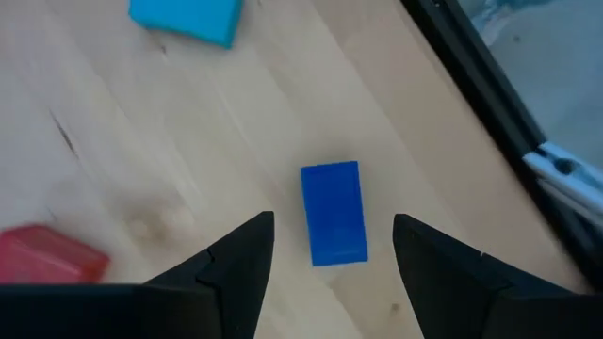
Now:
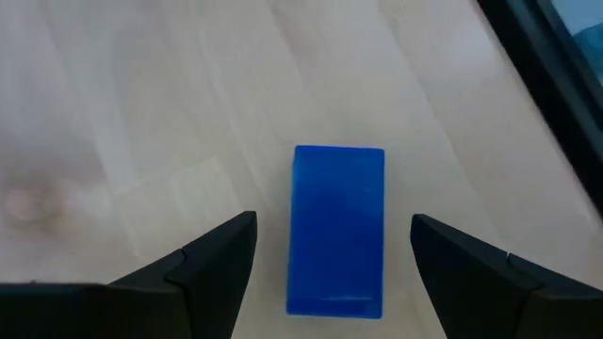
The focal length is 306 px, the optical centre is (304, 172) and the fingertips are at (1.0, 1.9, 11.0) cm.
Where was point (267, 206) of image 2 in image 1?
[290, 205]
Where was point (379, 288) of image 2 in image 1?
[364, 244]
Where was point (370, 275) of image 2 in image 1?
[357, 239]
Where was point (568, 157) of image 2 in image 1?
[492, 137]
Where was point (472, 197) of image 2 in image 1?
[423, 179]
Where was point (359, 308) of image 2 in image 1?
[352, 258]
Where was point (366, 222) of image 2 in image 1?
[352, 211]
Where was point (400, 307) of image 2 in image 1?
[380, 253]
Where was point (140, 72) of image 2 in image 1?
[188, 130]
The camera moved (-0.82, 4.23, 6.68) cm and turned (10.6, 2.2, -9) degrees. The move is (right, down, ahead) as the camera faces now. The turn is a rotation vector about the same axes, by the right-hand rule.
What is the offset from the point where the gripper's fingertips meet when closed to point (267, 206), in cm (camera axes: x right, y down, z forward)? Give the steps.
Match in image 1: (290, 205)
Lens distortion: small
Without the rotation = (290, 205) rotated by (-10.6, -2.2, 9) degrees = (268, 260)
Disparity in y = 260 - 206 = 54 px
Pixels from centre = 260 - 172 = 88 px
Depth = (focal length * move down - pixels from centre * move ahead) / disparity = (306 * 4.23 - 88 * 6.68) / 54 = (1294.38 - 587.84) / 54 = 706.54 / 54 = 13.1 cm
Right of the camera = (x - centre x) * depth / focal length = (267 - 304) * 13.1 / 306 = -1.6 cm
Down from the camera = (y - centre y) * depth / focal length = (206 - 172) * 13.1 / 306 = 1.5 cm
Offset = (right, down, depth) - fingertips = (-1.6, 1.5, 13.1) - (1.0, 1.9, 11.0) = (-2.6, -0.4, 2.1) cm
Between the fingers? no
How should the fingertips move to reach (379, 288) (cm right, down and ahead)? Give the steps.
Match in image 1: (364, 244)
Lens distortion: small
Without the rotation = (364, 244) rotated by (-10.6, -2.2, 9) degrees = (338, 315)
Disparity in x = 338 - 379 = -41 px
Pixels from centre = 338 - 304 = 34 px
Depth = (focal length * move right - pixels from centre * move ahead) / disparity = (306 * (-0.82) - 34 * 6.68) / (-41) = (-250.92 - 227.12) / (-41) = -478.04 / (-41) = 11.7 cm
Right of the camera = (x - centre x) * depth / focal length = (379 - 304) * 11.7 / 306 = 2.9 cm
Down from the camera = (y - centre y) * depth / focal length = (288 - 172) * 11.7 / 306 = 4.4 cm
Offset = (right, down, depth) - fingertips = (2.9, 4.4, 11.7) - (1.0, 1.9, 11.0) = (1.9, 2.5, 0.7) cm
Between the fingers? no
